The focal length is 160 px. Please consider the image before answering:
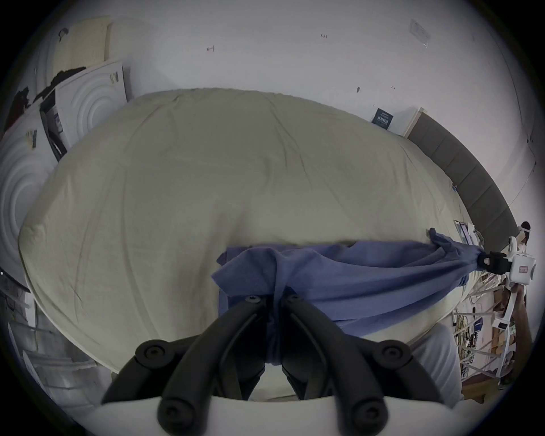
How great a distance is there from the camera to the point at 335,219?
0.814 ft

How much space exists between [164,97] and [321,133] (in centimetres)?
75.9

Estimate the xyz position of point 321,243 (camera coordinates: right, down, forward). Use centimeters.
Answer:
(6.8, 3.5, 21.8)

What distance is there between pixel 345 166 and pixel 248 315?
375mm

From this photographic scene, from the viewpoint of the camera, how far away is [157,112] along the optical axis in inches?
15.56

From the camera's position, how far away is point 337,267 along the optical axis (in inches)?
5.58

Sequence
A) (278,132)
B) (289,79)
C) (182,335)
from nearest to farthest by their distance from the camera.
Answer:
(182,335) < (278,132) < (289,79)

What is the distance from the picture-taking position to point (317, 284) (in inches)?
5.31

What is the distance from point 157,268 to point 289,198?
213 mm

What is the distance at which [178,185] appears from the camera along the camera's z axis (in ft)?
0.748

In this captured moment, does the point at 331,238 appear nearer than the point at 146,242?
No

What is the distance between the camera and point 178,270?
0.528 ft

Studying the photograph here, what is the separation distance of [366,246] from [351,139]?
44.1cm

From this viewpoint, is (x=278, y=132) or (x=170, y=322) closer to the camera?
(x=170, y=322)

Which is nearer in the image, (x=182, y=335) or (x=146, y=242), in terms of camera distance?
(x=182, y=335)

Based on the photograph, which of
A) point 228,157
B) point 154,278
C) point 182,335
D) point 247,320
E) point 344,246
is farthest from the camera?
point 228,157

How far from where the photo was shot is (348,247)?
8.30 inches

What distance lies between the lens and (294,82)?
2.525 ft

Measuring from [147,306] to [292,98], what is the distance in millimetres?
1000

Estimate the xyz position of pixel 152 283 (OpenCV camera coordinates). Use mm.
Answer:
(-139, 76, 144)

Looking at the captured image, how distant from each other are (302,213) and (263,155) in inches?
5.85

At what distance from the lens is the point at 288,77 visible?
74.4 cm

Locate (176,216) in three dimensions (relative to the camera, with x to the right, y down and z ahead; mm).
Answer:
(-133, -3, 199)
